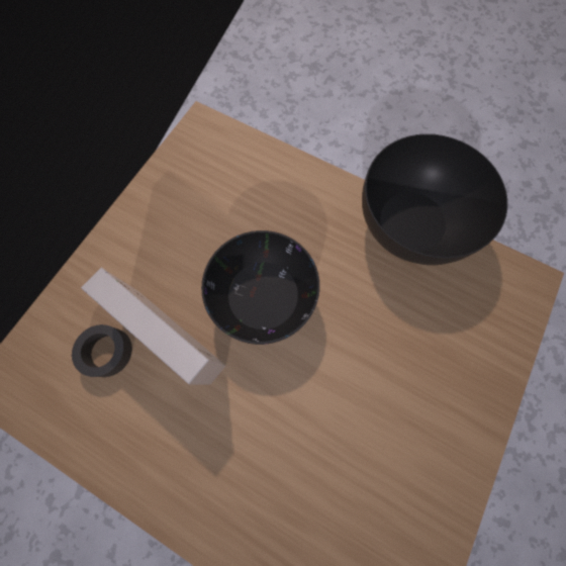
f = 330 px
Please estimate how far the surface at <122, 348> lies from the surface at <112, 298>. Approx. 7.0cm.
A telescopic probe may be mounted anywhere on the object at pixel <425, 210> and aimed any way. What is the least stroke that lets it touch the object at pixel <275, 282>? Approx. 6.5cm.
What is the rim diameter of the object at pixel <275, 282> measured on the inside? Approx. 10.5cm.
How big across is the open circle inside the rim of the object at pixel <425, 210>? Approx. 13.1cm.
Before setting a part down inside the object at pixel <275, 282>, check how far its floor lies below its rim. Approx. 3.8cm.
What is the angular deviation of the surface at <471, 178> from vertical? Approx. 18 deg.
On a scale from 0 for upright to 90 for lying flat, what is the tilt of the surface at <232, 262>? Approx. 33 deg.
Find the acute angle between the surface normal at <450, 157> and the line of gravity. Approx. 78 deg.
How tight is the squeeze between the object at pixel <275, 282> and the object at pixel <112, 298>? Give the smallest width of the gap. Approx. 2.3cm.
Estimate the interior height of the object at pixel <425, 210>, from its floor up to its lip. Approx. 5.8cm.
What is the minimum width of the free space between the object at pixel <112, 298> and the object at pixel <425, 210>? Approx. 18.8cm.
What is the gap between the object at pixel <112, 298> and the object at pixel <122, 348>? Approx. 1.7cm.
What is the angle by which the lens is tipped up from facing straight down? Approx. 17 deg.
